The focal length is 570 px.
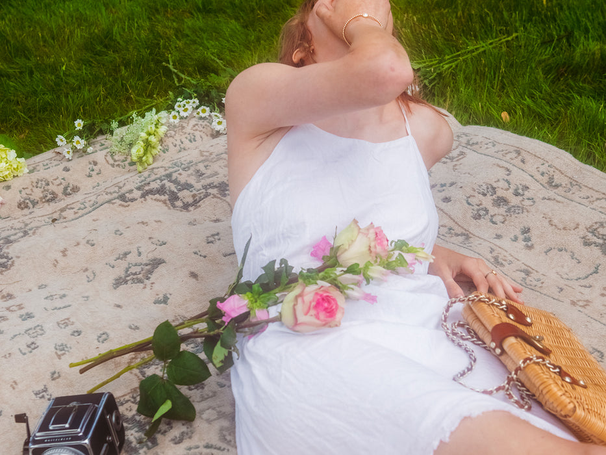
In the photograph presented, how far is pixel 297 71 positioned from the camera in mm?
1525

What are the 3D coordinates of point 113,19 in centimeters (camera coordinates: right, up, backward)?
(-136, 149, -406)

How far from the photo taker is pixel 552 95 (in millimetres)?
3318

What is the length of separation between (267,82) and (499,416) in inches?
41.1

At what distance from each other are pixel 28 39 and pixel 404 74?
341 centimetres

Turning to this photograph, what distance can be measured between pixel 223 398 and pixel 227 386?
5cm

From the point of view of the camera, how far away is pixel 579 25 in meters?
3.65

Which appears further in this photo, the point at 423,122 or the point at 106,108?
the point at 106,108

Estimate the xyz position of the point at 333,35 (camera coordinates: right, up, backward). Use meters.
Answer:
(0.09, 0.59, -1.75)

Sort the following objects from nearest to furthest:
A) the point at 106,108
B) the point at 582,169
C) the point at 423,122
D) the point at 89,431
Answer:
the point at 89,431 < the point at 423,122 < the point at 582,169 < the point at 106,108

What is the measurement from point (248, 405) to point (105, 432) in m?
0.39

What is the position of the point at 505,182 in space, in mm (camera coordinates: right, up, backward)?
(1025, 229, -2867)

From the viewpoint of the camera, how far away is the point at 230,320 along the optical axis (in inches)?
61.7

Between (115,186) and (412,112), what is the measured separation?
1623 mm

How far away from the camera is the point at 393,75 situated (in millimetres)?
1378

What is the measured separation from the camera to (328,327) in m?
1.49

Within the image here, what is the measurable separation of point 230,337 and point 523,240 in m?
1.66

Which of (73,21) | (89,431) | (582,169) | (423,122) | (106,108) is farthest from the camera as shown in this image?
(73,21)

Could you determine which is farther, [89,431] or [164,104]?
[164,104]

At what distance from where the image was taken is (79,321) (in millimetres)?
2127

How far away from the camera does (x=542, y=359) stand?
4.39ft

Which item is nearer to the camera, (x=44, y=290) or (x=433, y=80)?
(x=44, y=290)

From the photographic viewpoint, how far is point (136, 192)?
2.86m
